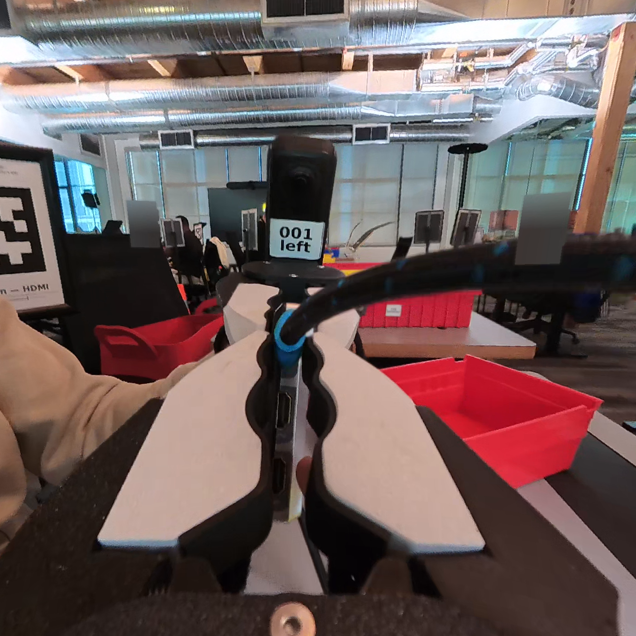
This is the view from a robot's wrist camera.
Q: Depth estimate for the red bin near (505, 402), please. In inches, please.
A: 23.6 inches
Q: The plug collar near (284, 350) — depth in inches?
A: 4.9 inches
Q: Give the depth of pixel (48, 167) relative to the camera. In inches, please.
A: 28.4 inches
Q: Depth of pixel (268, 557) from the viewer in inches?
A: 13.6 inches
